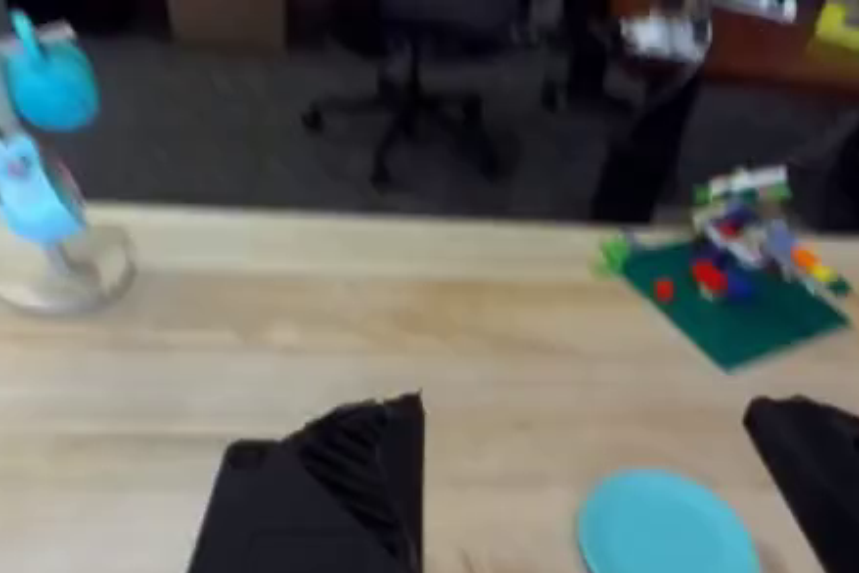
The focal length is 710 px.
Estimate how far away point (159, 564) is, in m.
0.415
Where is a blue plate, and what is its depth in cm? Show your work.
Pixel: (668, 548)
Edges: (580, 539), (750, 539)
Apparent size = 750 − 580 = 170 px
True size ≈ 11.3 cm
Depth = focal length × true size ÷ apparent size = 710 × 11.3 ÷ 170 = 47.2 cm
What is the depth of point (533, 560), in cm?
44.3
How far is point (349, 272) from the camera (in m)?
0.622
